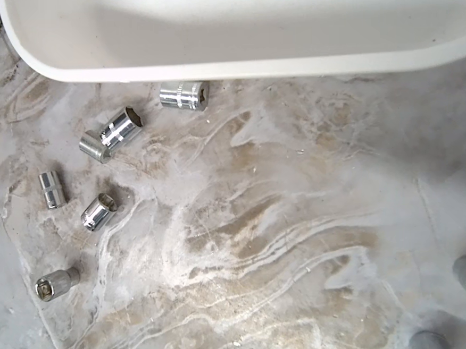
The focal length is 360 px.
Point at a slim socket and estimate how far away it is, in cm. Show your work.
Location: (101, 209)
Opposite edges: (85, 227), (111, 197)
Span in pixels = sqrt((111 - 85)^2 + (227 - 197)^2) = 40 px
Physical span ≈ 2.6 cm
Depth = focal length * physical span / span in pixels = 360 * 2.6 / 40 = 23.4 cm
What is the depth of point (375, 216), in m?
0.190
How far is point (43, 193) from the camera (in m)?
0.258
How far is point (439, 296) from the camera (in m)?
0.182
